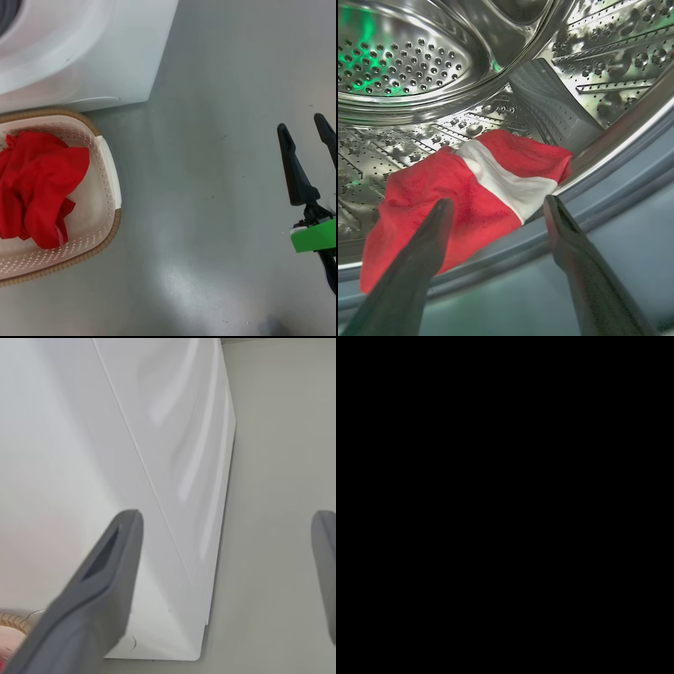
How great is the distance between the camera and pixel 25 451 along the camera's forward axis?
0.247 metres

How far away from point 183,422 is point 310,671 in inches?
10.32

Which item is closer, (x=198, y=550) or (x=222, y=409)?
(x=198, y=550)

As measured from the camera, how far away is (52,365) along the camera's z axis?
0.206m

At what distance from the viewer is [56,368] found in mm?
208

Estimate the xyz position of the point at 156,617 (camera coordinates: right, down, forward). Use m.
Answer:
(-0.009, 0.093, 0.375)

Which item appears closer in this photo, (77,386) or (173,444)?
(77,386)

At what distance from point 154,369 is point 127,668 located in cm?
31.0

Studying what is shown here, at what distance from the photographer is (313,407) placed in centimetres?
66.7

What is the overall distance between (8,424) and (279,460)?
45.1 centimetres

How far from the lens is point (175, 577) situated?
369 mm

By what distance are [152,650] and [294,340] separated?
2.222ft

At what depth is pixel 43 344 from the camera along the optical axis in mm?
197

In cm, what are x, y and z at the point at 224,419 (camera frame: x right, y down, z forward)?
(7.8, -12.0, 57.8)

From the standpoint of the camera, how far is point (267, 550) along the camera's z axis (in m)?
0.513

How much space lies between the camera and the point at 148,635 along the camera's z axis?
0.405 meters

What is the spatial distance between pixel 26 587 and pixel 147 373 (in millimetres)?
200

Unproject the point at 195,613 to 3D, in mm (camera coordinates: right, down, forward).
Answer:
(27, 102, 421)

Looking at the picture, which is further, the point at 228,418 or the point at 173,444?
the point at 228,418

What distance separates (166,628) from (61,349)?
26.0cm

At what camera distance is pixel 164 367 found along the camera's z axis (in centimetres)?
34.6

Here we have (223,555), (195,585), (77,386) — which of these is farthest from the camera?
(223,555)

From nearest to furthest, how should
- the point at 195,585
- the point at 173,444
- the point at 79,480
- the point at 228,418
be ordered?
the point at 79,480 < the point at 173,444 < the point at 195,585 < the point at 228,418
